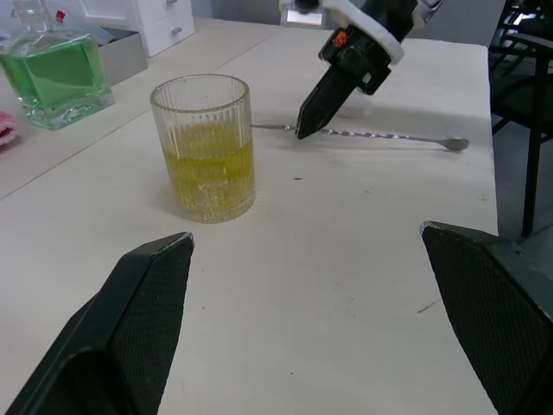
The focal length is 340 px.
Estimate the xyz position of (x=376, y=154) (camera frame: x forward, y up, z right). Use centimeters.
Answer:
(33.8, 5.2, 10.0)

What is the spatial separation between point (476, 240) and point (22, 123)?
1.616 feet

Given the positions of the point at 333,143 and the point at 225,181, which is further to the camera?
the point at 333,143

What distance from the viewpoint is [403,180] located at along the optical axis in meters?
0.30

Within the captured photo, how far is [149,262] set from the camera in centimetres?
7.3

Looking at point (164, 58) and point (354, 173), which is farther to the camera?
point (164, 58)

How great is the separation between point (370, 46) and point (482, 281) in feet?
0.89

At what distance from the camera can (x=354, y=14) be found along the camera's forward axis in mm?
283

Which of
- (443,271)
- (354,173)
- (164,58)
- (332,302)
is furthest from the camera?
(164,58)

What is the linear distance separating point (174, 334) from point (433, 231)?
0.07 meters

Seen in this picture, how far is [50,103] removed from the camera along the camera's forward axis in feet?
1.25

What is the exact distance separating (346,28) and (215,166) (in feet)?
0.57

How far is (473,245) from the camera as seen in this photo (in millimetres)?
76

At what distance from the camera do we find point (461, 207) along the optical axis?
277mm

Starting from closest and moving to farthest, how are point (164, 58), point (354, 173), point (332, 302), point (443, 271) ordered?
point (443, 271)
point (332, 302)
point (354, 173)
point (164, 58)

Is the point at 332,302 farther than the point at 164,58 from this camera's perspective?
No

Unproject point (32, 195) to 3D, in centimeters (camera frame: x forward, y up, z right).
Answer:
(29.8, 1.0, -21.5)

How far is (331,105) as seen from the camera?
32.4 cm

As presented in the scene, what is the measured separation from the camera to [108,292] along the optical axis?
0.07 metres

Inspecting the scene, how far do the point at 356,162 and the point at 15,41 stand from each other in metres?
0.38

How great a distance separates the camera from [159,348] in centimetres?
7.4

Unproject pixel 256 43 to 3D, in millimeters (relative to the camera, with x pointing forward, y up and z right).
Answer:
(636, 305, -36)

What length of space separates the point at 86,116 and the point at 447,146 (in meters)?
0.42
